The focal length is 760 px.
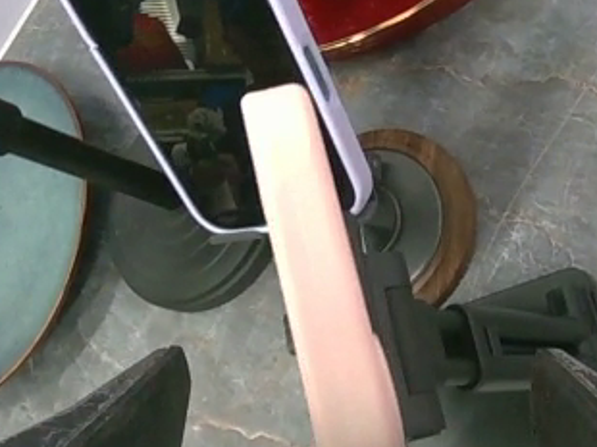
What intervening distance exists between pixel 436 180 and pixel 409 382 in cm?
15.3

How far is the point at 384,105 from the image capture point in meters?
0.357

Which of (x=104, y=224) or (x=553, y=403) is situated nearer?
(x=553, y=403)

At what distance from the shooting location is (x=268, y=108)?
0.130m

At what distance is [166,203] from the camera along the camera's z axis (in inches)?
14.92

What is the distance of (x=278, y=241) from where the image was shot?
0.396 feet

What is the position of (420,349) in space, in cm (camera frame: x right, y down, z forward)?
(3.2, 3.3, 19.3)

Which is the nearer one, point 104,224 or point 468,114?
point 468,114

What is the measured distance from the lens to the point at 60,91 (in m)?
0.448

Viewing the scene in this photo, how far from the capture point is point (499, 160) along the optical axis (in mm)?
318

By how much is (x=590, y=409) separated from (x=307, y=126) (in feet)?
0.210

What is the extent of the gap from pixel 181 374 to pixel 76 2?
0.152 metres

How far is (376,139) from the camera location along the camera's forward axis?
346 millimetres

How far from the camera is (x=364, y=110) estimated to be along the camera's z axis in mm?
362

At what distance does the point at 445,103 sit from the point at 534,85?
41mm

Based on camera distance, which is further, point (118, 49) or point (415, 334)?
point (118, 49)

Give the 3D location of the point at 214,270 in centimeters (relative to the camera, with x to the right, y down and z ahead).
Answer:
(-4.0, 2.3, 36.8)
